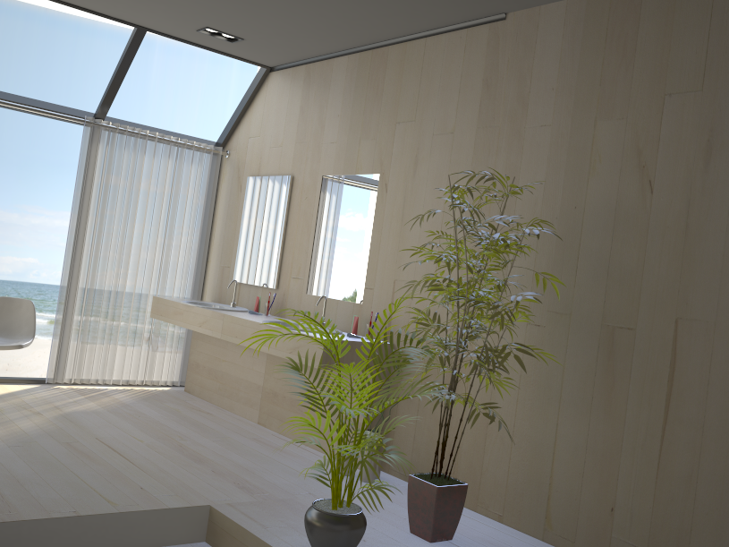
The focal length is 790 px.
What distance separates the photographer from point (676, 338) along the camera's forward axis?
3481 millimetres

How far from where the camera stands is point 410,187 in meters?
4.95

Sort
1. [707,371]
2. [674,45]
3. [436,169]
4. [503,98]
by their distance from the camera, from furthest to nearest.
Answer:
1. [436,169]
2. [503,98]
3. [674,45]
4. [707,371]

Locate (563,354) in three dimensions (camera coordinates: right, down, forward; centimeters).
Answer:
(98, 40, 393)

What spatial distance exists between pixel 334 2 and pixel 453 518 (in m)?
2.96

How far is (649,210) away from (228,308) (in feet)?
11.6

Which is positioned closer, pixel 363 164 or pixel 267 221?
pixel 363 164

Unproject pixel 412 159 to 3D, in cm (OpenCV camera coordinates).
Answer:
(30, -72, 496)

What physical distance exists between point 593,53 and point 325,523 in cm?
261

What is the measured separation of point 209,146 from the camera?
6.77 metres

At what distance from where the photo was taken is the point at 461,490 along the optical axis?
12.2 feet

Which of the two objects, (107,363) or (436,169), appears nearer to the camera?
(436,169)

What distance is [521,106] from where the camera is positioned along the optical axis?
14.1 feet

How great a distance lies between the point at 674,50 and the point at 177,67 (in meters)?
14.2

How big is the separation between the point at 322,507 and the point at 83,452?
177cm

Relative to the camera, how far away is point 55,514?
3358 mm

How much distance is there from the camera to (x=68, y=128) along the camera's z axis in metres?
15.6

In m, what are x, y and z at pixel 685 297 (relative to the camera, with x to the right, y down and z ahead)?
(1.40, 0.10, 3.47)

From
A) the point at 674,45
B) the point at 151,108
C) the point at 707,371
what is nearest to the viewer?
the point at 707,371

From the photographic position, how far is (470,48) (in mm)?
4663

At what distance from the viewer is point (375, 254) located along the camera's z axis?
16.9 feet

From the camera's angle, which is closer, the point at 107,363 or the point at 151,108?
the point at 107,363

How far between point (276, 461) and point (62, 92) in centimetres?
1298
